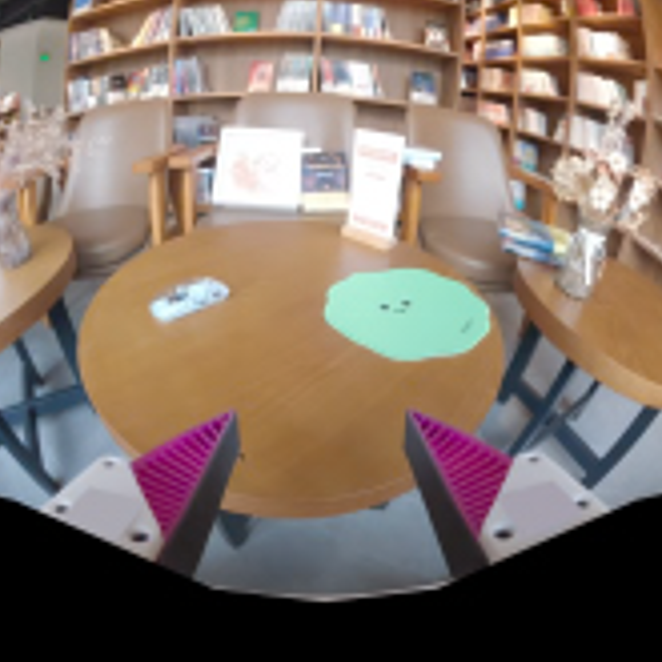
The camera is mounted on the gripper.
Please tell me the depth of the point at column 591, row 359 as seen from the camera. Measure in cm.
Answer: 45.5 cm or so.
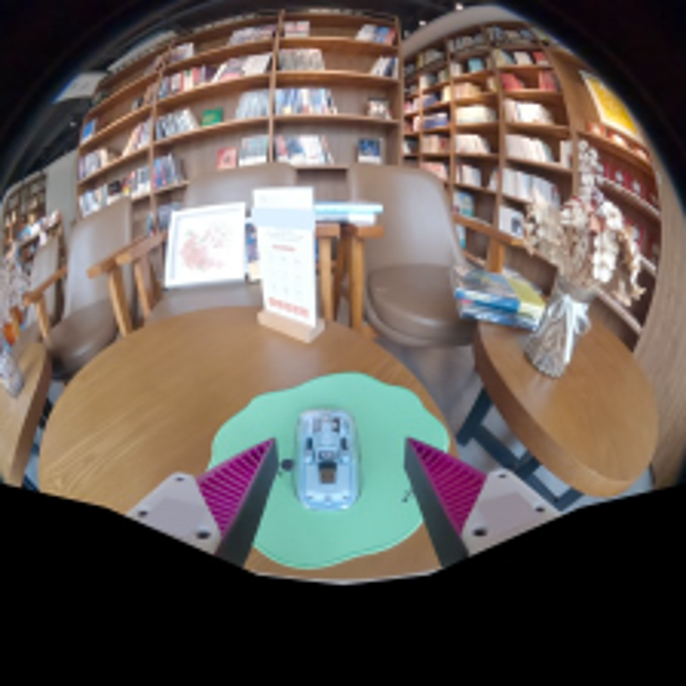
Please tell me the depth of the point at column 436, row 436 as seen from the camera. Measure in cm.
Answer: 26.4 cm or so.
